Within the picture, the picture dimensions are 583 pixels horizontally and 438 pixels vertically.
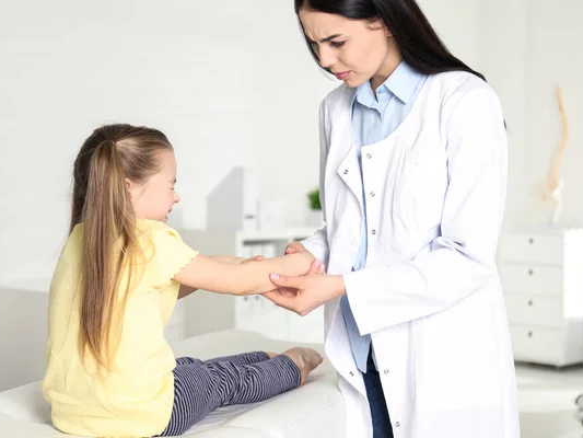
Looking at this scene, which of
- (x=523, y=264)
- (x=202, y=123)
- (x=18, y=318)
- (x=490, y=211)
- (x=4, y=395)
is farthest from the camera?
(x=523, y=264)

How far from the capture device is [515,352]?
5.49m

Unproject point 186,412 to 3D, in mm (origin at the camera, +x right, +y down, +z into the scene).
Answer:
(-206, 378, 1787)

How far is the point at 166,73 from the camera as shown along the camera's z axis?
13.7ft

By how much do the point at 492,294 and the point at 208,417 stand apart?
69 cm

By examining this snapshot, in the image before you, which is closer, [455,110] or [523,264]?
[455,110]

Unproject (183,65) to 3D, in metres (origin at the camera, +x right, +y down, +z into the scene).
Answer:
(-0.51, -0.72, 4.29)

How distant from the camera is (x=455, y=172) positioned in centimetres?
156

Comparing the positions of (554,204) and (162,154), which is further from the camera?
(554,204)

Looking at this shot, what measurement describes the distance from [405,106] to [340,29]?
19 cm

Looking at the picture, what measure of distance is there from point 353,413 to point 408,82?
2.09 ft

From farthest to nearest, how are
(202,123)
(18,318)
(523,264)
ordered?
(523,264)
(202,123)
(18,318)

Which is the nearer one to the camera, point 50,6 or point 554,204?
point 50,6

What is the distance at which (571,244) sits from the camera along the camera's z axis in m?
5.34

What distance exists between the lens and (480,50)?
634 centimetres

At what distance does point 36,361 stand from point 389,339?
7.12ft

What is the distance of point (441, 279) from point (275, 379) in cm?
65

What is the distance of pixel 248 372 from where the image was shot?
6.65ft

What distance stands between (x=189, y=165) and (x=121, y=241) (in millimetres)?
2722

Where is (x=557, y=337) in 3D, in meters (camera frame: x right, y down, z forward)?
(1.56, 0.69, 5.34)

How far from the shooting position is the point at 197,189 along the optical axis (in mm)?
4410

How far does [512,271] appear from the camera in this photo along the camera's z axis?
18.1 feet

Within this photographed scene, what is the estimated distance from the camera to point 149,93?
4086 millimetres
